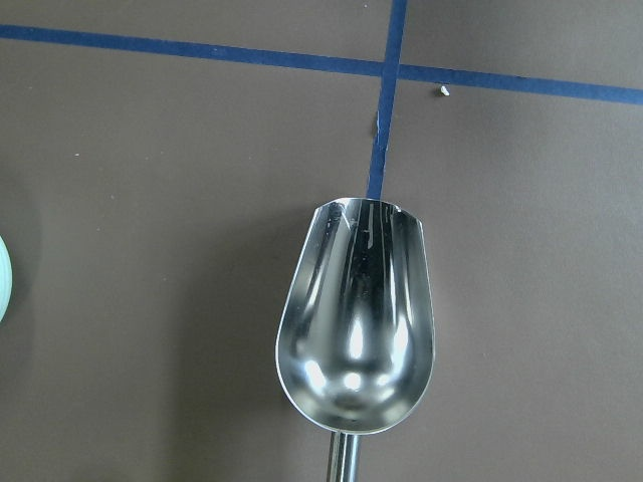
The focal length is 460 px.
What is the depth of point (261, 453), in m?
0.331
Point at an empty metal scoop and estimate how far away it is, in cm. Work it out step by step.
Position in the image: (357, 320)
Opposite edges: (276, 339), (433, 339)
Span in pixels = 433 - 276 = 157 px
Real span ≈ 9.8 cm
Depth = focal length * real span / span in pixels = 460 * 9.8 / 157 = 28.7 cm
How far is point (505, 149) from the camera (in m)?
0.315
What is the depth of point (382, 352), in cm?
29.5
